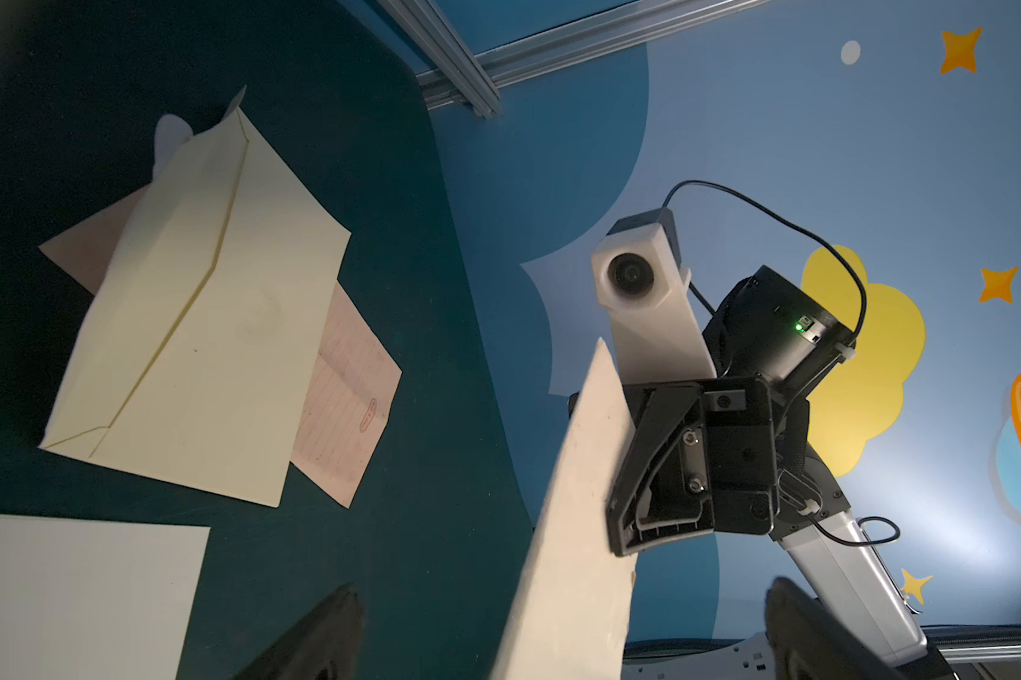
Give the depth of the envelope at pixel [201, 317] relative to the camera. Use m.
Approximately 0.219 m.
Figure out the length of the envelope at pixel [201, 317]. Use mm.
Approximately 215 mm.
